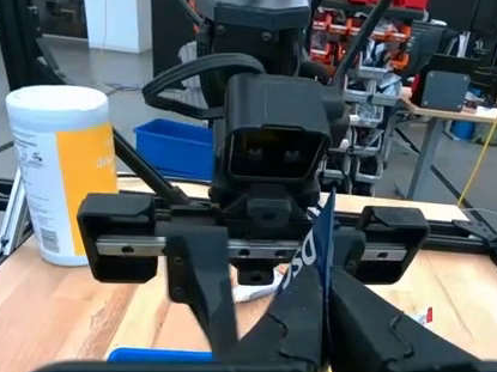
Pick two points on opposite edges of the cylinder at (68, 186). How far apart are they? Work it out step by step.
True size ≈ 22.2 cm
Endpoints: (54, 86), (80, 264)
Size in pixels = √((80 − 54)² + (264 − 86)²) = 180 px
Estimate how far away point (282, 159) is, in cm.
19.5
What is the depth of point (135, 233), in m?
0.193
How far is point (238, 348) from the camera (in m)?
0.062
